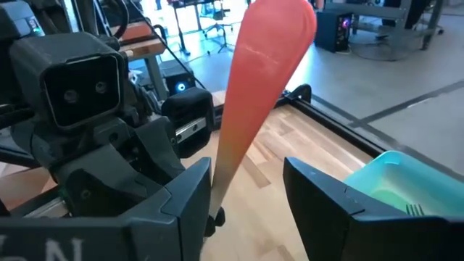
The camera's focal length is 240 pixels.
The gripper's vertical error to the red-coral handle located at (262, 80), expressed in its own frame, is five centimetres up.
